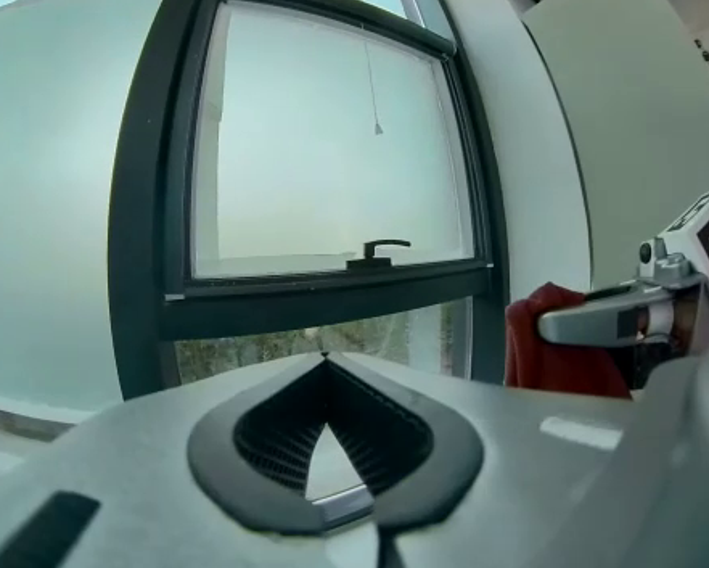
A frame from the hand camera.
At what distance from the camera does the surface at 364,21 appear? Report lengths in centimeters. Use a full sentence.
The camera is separated from the surface at 364,21 by 46.0 centimeters.
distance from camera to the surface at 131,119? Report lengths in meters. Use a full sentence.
Relative to the camera, the surface at 131,119 sits at a depth of 0.238 meters.
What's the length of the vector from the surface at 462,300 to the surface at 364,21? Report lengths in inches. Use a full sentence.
The estimated distance from the surface at 364,21 to the surface at 462,300 is 36.8 inches.
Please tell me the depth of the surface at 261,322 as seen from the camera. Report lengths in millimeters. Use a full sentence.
The estimated depth of the surface at 261,322 from the camera is 430 millimeters.
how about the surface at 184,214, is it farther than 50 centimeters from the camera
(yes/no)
no
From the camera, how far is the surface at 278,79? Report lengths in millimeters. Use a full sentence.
The camera is separated from the surface at 278,79 by 449 millimeters.
